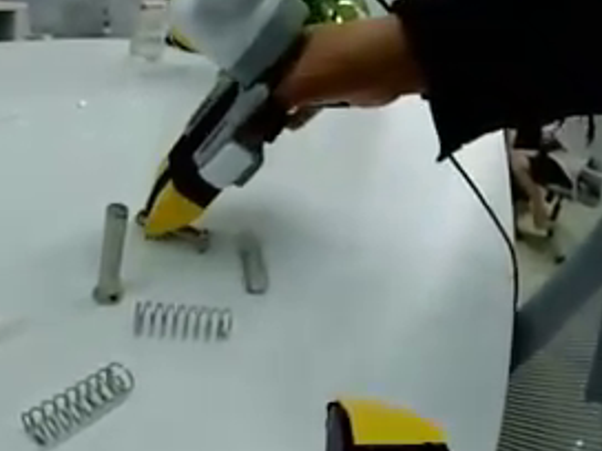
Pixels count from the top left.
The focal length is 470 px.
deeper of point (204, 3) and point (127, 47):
point (127, 47)
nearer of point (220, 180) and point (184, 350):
point (184, 350)
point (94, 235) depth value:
11.9 inches
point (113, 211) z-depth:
8.8 inches
